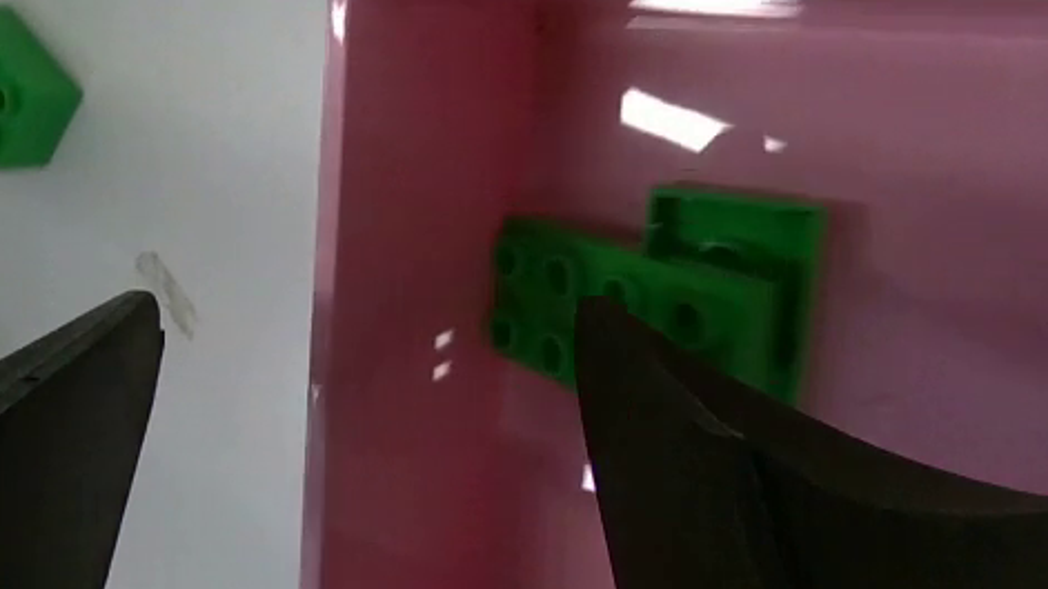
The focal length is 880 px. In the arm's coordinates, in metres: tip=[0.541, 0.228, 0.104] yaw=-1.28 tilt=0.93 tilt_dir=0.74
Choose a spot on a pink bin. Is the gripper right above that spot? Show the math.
Pink bin: pixel (920, 105)
Spot straight below the gripper: (395, 302)
Gap right in the image ≈ 0.081 m
Gap up in the image ≈ 0.036 m
Image right, in the arm's axes = (cos(yaw), sin(yaw)) = (cos(-1.28), sin(-1.28)) = (0.287, -0.958)
Image up, in the arm's axes = (-sin(yaw), cos(yaw)) = (0.958, 0.287)
Move = gap right × image right + gap up × image up = 0.081 × (0.287, -0.958) + 0.036 × (0.958, 0.287) = (0.058, -0.067) m
Target = tip + move = (0.541, 0.228) + (0.058, -0.067) = (0.599, 0.161) m
Distance to move = √(0.058² + (-0.067)²) = 0.089 m
Lined up (within 0.02 m)? 0.089 ≥ 0.02, so no
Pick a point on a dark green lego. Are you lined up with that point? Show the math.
Dark green lego: pixel (14, 96)
Spot straight below the gripper: (395, 302)
Gap right in the image ≈ -0.155 m
Gap up in the image ≈ 0.042 m
Image right, in the arm's axes = (cos(yaw), sin(yaw)) = (cos(-1.28), sin(-1.28)) = (0.287, -0.958)
Image up, in the arm's axes = (-sin(yaw), cos(yaw)) = (0.958, 0.287)
Move = gap right × image right + gap up × image up = -0.155 × (0.287, -0.958) + 0.042 × (0.958, 0.287) = (-0.004, 0.161) m
Target = tip + move = (0.541, 0.228) + (-0.004, 0.161) = (0.537, 0.389) m
Distance to move = √((-0.004)² + 0.161²) = 0.161 m
Lined up (within 0.02 m)? 0.161 ≥ 0.02, so no
